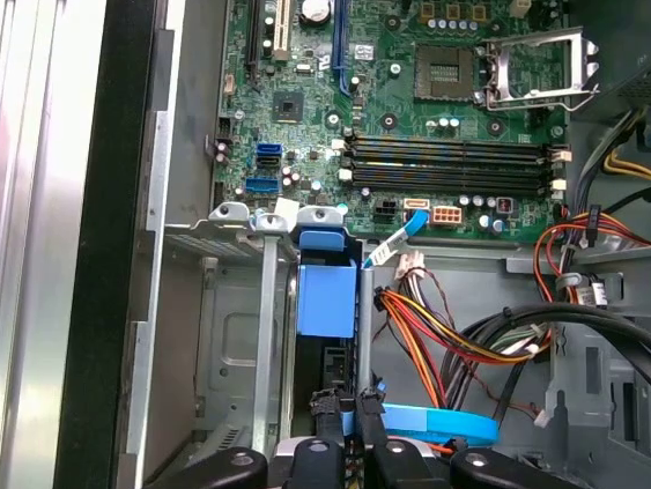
**Depth of the disk seen at (326, 294) from the viewer?**
173 millimetres from the camera.

**So how far away from us is the spot at (88, 484) in this picture?**
The spot at (88, 484) sits about 148 millimetres away.

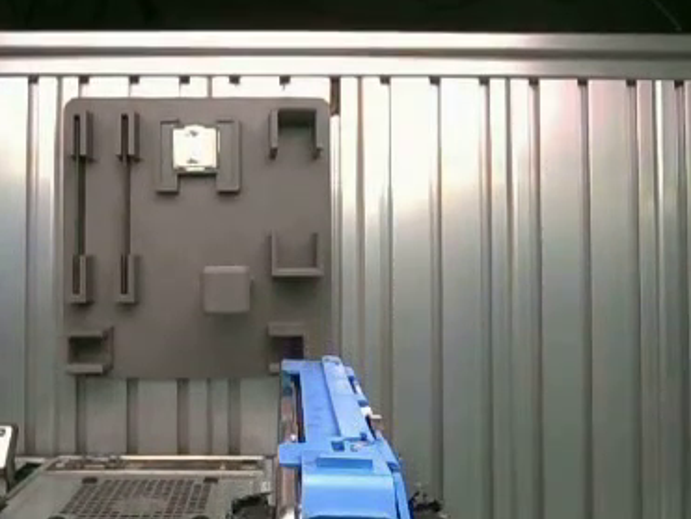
**Depth of the ribbed table seen at (578, 265) from the viewer?**
603 millimetres from the camera.

**So how far away from us is the spot at (421, 58) in this picture?**
The spot at (421, 58) sits about 593 millimetres away.

